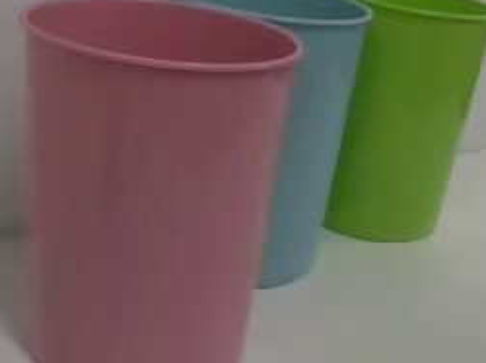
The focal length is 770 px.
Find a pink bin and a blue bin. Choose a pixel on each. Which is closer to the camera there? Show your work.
Pink bin: at (156, 202), depth ≈ 41.7 cm
Blue bin: at (306, 125), depth ≈ 57.3 cm
Depths: 41.7 < 57.3
Closer to the camera: pink bin
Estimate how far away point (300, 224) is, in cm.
61.9
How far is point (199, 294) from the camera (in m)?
0.46
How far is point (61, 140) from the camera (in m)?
0.41
